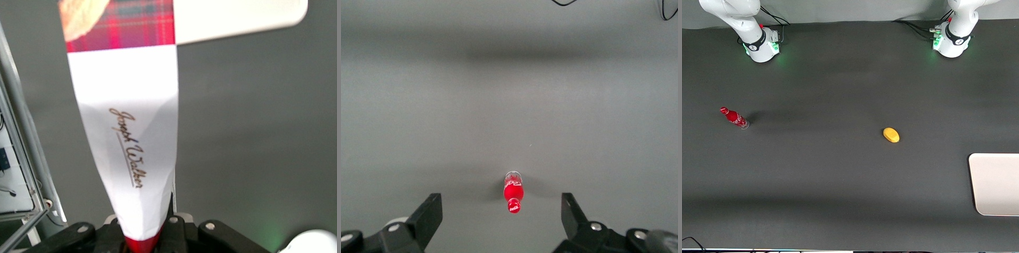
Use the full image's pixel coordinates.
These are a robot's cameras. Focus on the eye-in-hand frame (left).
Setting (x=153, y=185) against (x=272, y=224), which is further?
(x=272, y=224)

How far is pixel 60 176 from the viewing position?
1.947 ft

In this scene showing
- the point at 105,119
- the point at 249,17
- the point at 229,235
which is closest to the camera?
the point at 105,119

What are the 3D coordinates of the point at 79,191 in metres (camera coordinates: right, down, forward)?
(-0.244, 0.180, 0.600)

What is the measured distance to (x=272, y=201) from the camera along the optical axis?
1.876 ft

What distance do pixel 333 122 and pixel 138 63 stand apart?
0.589 meters

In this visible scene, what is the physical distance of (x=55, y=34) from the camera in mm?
501

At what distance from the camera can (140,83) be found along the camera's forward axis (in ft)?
0.233

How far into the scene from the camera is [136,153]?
3.05 inches

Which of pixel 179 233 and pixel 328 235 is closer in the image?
pixel 179 233

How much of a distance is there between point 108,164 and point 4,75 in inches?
23.52

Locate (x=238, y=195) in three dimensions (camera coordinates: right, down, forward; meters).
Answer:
(0.184, 0.181, 0.578)

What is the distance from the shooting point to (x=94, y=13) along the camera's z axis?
6.6 cm

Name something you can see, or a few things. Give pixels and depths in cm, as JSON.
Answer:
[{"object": "red cookie box", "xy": [125, 120], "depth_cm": 7.3}]

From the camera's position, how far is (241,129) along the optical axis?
0.529m

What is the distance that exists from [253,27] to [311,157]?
1.113 ft

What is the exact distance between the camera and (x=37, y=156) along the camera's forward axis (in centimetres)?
58.3

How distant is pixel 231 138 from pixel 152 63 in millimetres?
495
